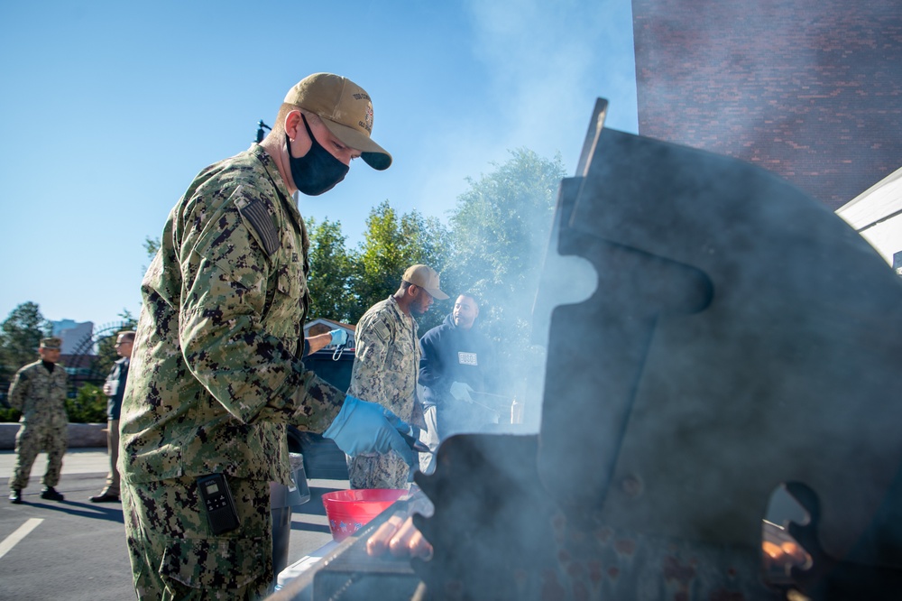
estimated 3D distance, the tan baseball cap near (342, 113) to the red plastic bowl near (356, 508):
101 centimeters
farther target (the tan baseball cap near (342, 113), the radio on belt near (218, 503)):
the tan baseball cap
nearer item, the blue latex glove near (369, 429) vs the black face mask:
the blue latex glove
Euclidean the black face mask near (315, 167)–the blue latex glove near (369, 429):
64 centimeters
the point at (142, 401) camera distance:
124 centimeters
